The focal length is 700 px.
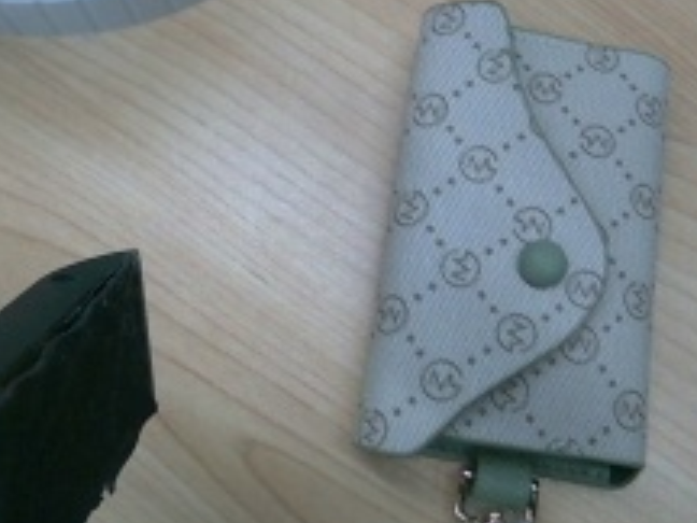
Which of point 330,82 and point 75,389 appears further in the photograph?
point 330,82

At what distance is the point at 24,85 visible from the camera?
18.5cm

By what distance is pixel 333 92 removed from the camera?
7.28 inches

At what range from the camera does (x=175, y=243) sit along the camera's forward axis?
0.177m

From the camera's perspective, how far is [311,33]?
0.188 meters

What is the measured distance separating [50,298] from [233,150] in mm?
106

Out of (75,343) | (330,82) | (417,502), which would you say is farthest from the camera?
(330,82)

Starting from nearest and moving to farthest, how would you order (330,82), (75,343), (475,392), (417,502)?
(75,343) < (475,392) < (417,502) < (330,82)

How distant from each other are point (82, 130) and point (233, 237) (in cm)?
4.9

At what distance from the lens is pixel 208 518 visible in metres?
0.163

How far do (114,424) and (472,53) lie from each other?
0.117 meters

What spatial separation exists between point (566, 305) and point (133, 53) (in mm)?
128

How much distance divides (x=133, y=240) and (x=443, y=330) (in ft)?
0.266

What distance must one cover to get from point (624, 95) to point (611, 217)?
0.112 ft

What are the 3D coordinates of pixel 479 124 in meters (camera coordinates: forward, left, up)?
(0.157, -0.030, 0.031)

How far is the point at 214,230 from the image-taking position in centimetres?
17.7

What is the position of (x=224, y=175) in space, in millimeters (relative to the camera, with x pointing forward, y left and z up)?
(180, 31, 22)

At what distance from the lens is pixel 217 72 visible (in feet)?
0.610

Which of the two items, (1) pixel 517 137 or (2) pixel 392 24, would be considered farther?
(2) pixel 392 24

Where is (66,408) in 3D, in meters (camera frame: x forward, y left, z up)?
(0.074, 0.029, -0.015)

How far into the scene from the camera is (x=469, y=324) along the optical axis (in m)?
0.147

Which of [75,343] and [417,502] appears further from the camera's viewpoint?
[417,502]

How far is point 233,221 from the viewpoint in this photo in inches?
7.00
